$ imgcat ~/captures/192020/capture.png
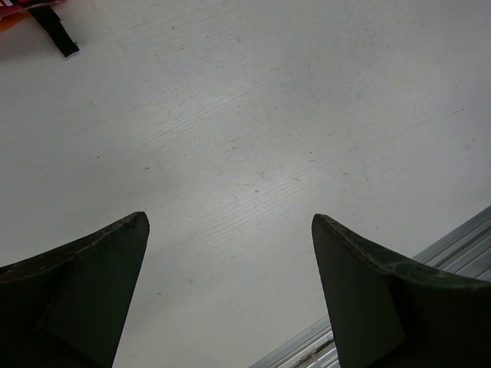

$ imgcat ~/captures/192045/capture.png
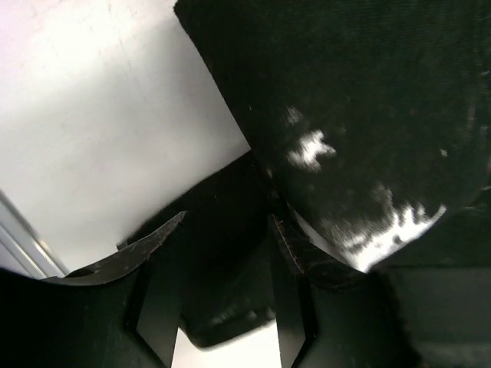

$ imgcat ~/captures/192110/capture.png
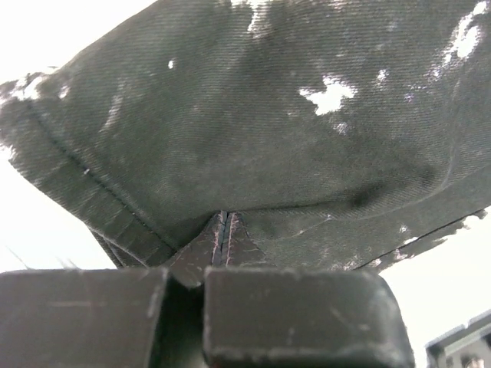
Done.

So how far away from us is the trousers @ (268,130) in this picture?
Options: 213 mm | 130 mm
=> 130 mm
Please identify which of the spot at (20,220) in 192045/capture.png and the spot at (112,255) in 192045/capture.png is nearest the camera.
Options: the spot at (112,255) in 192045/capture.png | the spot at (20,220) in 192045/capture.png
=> the spot at (112,255) in 192045/capture.png
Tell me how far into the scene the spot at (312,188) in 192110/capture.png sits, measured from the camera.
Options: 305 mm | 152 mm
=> 152 mm
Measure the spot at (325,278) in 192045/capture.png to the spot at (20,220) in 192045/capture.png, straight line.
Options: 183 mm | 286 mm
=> 183 mm
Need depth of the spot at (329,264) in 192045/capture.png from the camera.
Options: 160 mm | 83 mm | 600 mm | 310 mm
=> 83 mm
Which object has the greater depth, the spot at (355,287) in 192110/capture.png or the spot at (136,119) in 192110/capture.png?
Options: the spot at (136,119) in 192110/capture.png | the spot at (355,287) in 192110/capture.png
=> the spot at (136,119) in 192110/capture.png
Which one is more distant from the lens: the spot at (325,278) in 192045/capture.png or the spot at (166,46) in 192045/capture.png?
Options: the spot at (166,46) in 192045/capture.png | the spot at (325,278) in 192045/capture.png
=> the spot at (166,46) in 192045/capture.png
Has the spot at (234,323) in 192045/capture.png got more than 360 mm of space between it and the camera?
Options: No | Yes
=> No
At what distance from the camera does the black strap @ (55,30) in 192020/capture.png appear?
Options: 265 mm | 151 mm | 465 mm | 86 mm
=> 265 mm
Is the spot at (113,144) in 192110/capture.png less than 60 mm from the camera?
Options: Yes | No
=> No
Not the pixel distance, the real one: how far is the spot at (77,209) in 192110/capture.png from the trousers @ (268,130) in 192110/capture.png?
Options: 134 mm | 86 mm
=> 86 mm
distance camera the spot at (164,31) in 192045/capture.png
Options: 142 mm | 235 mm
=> 142 mm
